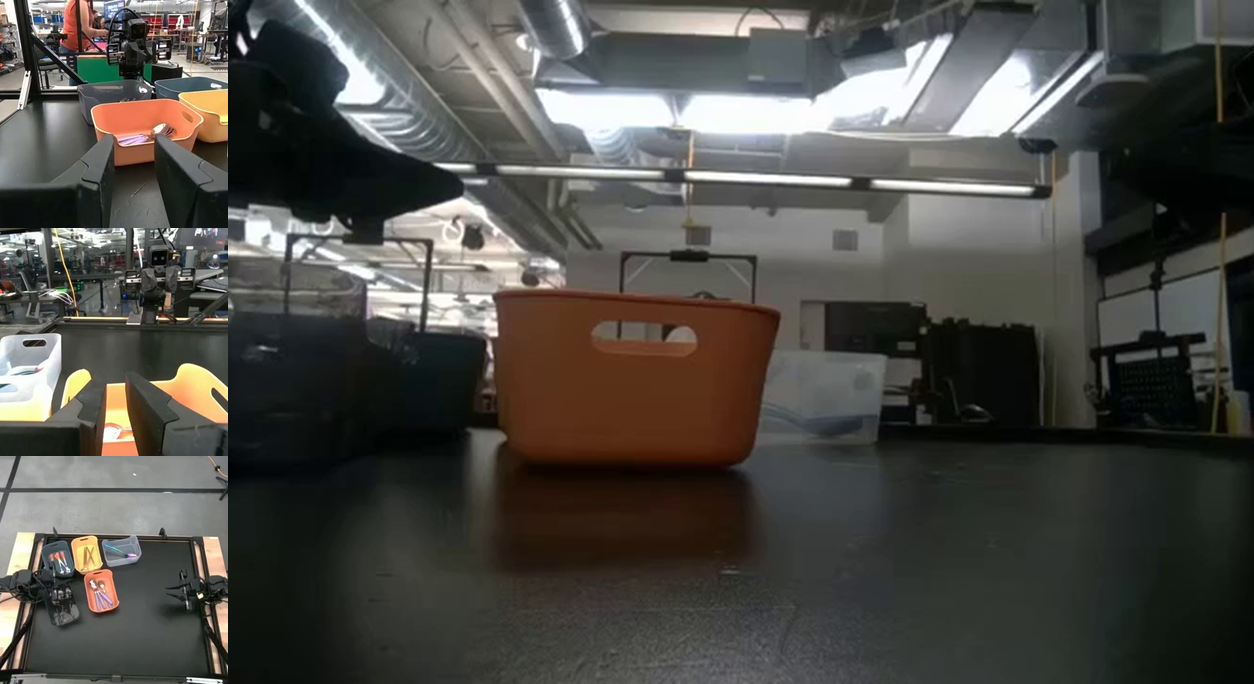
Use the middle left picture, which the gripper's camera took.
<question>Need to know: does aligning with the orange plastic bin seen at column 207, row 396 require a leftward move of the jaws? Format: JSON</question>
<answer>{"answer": false}</answer>
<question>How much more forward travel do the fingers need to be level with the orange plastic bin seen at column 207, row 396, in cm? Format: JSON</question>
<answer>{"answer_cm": 13.3}</answer>
